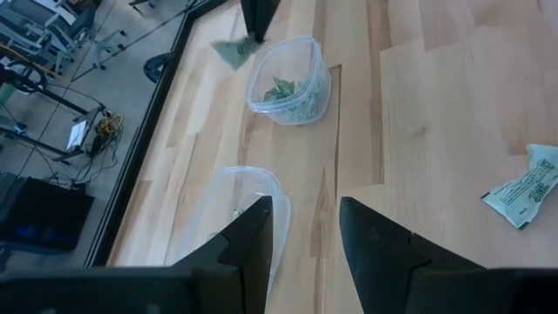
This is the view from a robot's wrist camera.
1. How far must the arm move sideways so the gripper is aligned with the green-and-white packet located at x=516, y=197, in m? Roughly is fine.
right by 0.14 m
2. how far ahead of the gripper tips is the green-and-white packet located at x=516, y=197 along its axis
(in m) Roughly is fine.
0.07 m
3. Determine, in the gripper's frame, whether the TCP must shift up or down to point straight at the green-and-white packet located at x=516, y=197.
down
